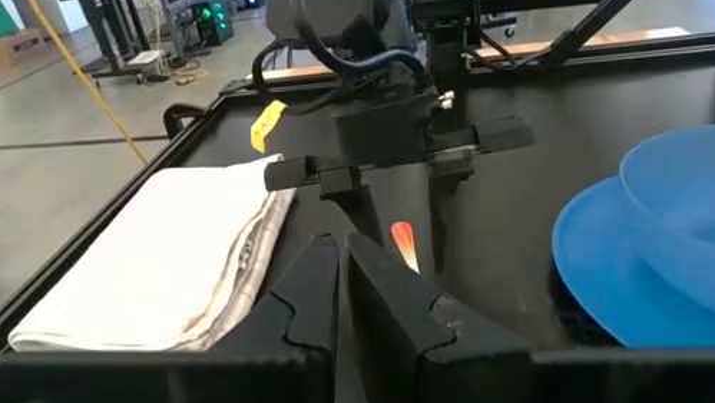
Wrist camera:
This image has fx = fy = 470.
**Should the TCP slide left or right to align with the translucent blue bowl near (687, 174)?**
right

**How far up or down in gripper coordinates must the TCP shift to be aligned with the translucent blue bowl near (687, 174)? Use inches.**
2.4 down

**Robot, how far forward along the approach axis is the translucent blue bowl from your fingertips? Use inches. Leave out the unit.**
8.9

